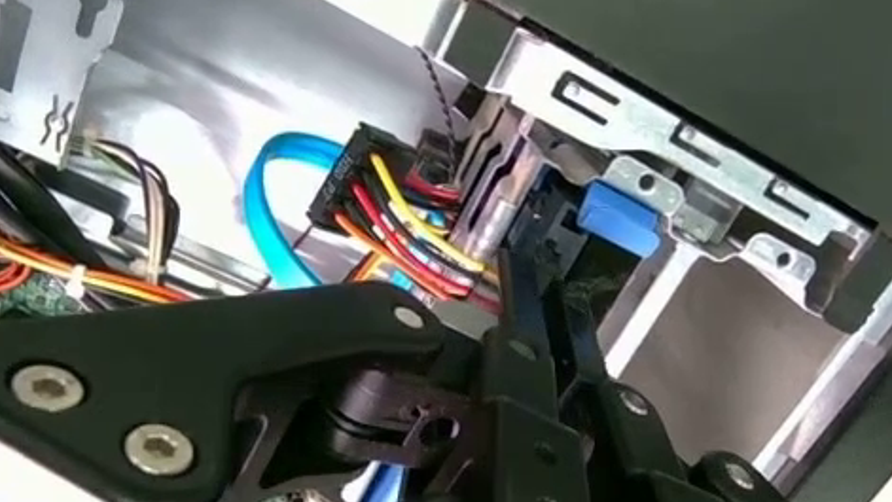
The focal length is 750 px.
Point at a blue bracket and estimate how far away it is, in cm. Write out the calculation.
Location: (620, 220)
Edges: (582, 202), (658, 237)
Apparent size = sqrt((658 - 582)**2 + (237 - 202)**2) = 84 px
Actual size ~ 1.7 cm
Depth = focal length * actual size / apparent size = 750 * 1.7 / 84 = 15.2 cm
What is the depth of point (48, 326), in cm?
7.7
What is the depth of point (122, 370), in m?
0.077
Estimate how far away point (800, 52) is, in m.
0.129
